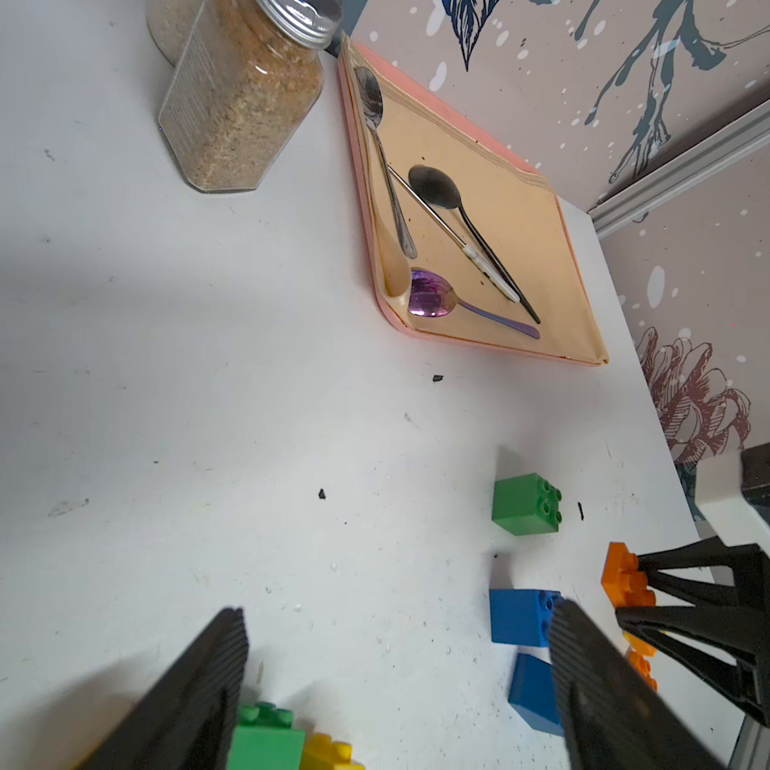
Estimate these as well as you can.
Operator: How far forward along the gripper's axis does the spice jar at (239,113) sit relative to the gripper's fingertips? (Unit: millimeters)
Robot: 179
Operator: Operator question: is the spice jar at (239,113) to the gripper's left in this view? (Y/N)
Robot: Y
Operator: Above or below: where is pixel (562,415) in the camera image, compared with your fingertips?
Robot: above
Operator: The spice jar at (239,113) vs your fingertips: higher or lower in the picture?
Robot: higher
